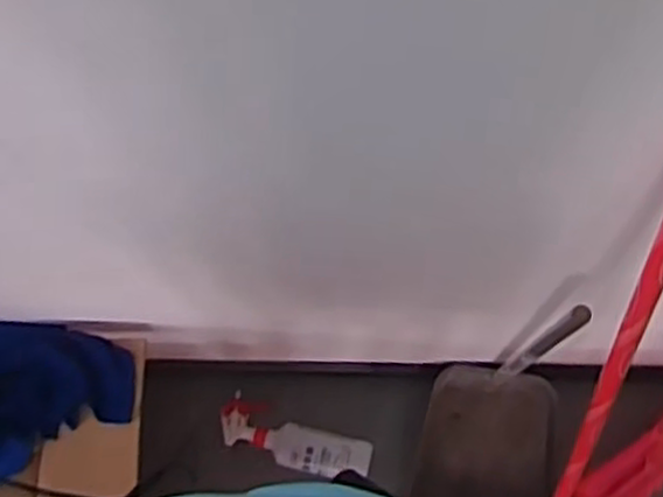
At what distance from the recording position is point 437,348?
4.719ft

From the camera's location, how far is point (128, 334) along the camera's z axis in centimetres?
120.7

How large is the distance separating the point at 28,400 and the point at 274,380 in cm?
46.6

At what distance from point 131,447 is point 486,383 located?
2.048 feet

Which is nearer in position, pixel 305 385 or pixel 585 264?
pixel 585 264

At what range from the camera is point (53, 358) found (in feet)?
3.792

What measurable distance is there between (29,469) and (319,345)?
44.1 centimetres

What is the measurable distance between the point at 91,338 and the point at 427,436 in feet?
1.910

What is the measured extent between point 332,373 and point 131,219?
0.846 metres

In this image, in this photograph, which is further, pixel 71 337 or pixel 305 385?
pixel 305 385

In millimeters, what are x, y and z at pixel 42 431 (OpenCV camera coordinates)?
(-380, 241, 1151)

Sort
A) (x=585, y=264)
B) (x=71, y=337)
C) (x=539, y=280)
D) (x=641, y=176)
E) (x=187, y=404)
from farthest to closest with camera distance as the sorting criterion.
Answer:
(x=187, y=404), (x=71, y=337), (x=539, y=280), (x=585, y=264), (x=641, y=176)

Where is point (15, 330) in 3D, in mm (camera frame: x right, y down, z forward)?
(-418, 109, 1156)

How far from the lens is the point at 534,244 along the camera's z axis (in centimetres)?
80.9

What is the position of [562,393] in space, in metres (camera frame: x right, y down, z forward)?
(0.380, 0.240, 1.393)

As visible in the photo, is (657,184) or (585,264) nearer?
(657,184)

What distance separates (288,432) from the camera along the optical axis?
57.39 inches

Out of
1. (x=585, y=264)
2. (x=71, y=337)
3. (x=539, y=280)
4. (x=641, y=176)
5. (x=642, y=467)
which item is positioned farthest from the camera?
(x=642, y=467)

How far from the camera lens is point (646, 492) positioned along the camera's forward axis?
4.436 ft

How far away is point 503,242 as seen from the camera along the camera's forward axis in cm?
80.8

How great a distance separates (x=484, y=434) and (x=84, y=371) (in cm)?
70.0

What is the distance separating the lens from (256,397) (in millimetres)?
1489

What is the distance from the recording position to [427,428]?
1.430m
